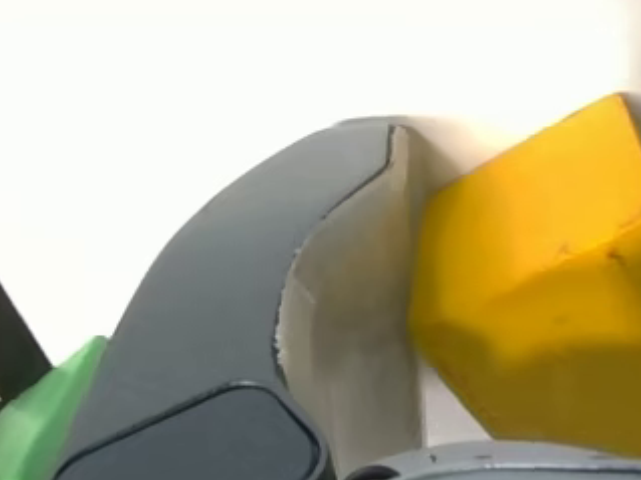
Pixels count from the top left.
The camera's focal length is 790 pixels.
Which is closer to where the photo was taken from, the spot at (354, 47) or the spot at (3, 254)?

spot at (354, 47)

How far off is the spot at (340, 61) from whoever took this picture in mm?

131

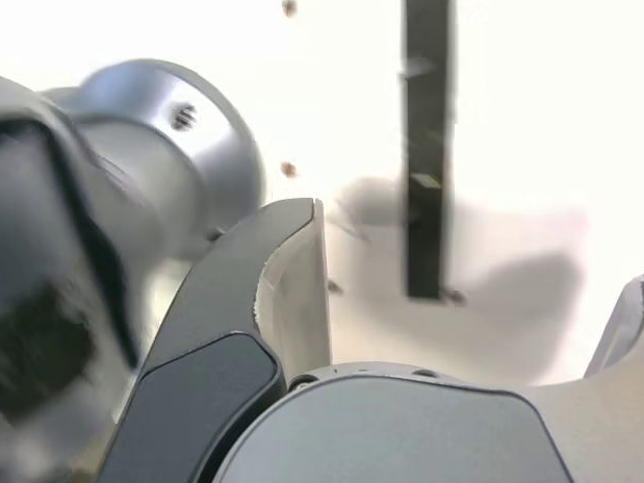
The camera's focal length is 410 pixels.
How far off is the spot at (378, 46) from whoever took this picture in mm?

152

